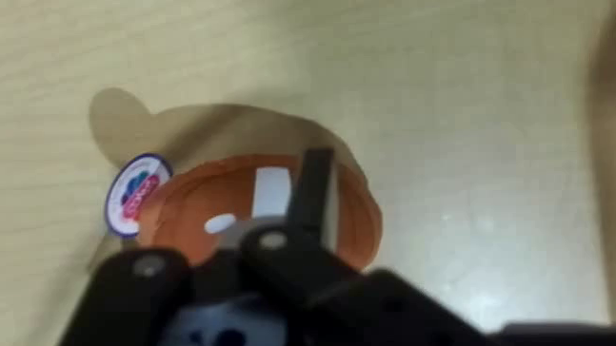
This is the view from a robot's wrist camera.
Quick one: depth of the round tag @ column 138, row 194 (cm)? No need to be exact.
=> 32 cm
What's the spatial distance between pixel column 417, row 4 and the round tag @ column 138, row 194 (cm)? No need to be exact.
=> 16 cm
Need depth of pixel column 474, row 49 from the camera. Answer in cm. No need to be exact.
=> 34 cm
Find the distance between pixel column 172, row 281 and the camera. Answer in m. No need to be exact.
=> 0.11 m
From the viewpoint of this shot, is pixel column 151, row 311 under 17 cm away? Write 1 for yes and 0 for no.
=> 1
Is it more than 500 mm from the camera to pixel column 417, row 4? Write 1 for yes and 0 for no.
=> 0
